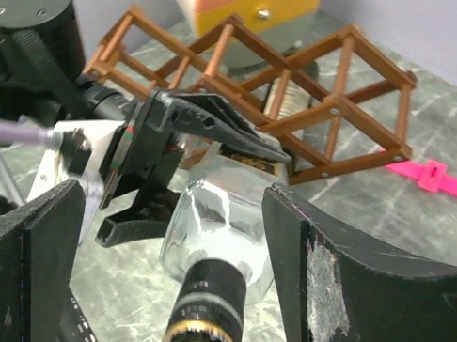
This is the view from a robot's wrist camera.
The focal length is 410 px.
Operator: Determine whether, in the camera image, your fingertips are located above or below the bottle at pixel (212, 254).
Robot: Above.
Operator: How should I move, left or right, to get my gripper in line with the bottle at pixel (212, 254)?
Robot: Right.
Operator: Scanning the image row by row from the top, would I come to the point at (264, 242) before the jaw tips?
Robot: No.
